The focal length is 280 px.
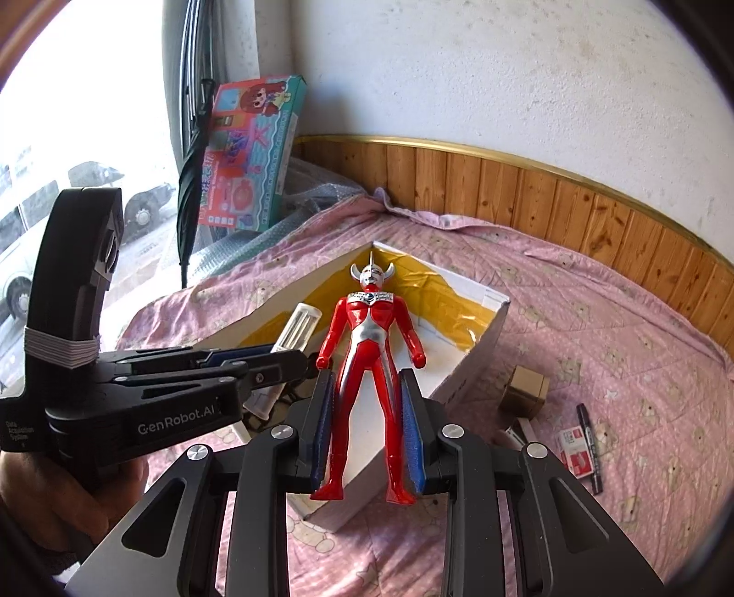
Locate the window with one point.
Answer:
(68, 138)

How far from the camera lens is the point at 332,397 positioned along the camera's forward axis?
10.8 cm

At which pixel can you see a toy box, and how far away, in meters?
[249, 152], 0.684 meters

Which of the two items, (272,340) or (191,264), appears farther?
(191,264)

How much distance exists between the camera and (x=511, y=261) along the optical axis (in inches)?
22.40

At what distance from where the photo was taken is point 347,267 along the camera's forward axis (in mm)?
413

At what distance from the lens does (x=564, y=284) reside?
1.649 feet

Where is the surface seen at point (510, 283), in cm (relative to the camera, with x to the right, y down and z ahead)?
(29.6, -4.3, 51.6)

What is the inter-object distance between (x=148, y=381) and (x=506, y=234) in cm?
70.2

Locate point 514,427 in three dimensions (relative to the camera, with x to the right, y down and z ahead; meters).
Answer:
(0.183, 0.148, 0.282)

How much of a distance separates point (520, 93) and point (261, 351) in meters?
0.666

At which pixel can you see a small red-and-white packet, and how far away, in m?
[577,455], 0.233 m

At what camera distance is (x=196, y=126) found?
632 mm

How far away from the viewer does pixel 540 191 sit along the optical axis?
1.649ft

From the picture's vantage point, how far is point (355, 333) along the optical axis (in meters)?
0.122

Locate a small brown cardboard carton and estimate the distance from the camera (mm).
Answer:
(525, 391), 290 mm

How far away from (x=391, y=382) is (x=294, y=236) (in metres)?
0.646

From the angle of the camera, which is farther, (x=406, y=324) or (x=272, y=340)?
(x=272, y=340)

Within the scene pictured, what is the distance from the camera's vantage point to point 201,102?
66.0 centimetres

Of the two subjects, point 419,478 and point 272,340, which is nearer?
point 419,478

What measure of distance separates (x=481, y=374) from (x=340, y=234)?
481 millimetres
